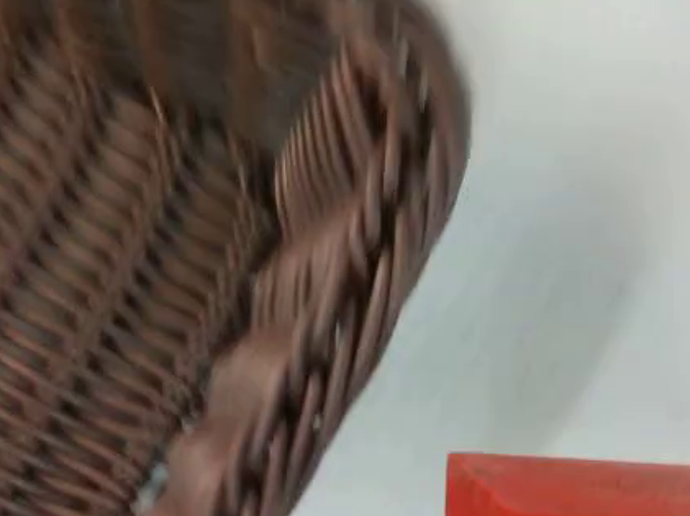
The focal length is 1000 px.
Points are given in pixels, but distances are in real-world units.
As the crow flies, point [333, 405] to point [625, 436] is 3.5 inches.
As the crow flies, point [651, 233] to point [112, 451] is 5.2 inches.
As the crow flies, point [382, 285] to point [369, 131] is 1.2 inches.
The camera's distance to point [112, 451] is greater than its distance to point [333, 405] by 1.9 inches.
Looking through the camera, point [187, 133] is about 9.1 inches away.
